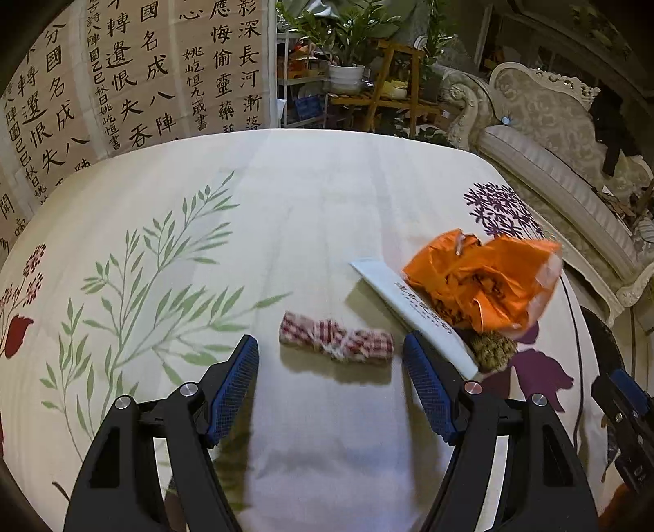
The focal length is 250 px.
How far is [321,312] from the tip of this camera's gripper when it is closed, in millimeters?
16

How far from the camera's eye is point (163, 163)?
0.232 metres

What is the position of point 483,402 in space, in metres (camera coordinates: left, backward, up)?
(-0.051, -0.064, -0.042)

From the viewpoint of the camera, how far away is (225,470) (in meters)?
0.081

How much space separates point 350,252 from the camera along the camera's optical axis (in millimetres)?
161

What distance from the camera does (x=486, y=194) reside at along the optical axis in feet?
0.723

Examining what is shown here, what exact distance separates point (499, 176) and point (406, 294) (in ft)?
0.844

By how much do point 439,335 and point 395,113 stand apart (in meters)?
1.203

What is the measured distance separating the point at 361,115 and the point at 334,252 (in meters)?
1.072

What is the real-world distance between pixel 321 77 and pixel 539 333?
131.2 centimetres

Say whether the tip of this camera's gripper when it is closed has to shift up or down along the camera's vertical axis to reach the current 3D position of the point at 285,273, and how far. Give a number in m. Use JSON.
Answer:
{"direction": "up", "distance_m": 0.035}

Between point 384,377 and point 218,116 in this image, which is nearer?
point 384,377

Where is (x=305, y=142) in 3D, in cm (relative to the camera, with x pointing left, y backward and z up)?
(2.8, -25.5, 15.0)

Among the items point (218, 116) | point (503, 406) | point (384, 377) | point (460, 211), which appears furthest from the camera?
point (218, 116)

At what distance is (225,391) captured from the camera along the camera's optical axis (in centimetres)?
7.6

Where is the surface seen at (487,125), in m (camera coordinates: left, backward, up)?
(-0.890, -1.023, 0.845)

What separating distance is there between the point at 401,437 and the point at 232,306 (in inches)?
4.40

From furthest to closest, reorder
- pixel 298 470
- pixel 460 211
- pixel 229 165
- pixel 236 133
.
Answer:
pixel 236 133, pixel 229 165, pixel 460 211, pixel 298 470

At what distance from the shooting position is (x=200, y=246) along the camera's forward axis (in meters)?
0.157

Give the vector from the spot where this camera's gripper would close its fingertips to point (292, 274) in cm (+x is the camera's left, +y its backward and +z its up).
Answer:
(2.2, -1.7, 3.5)

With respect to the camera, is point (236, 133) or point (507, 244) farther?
point (236, 133)

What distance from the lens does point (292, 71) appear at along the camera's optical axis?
0.891 m

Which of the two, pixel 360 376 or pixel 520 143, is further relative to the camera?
pixel 520 143

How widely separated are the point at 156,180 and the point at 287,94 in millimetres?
1010

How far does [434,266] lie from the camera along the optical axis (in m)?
0.122

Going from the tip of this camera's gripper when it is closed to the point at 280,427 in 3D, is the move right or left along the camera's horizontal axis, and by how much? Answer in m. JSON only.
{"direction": "left", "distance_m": 0.022}

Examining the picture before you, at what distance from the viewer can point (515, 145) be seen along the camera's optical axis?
93.1cm
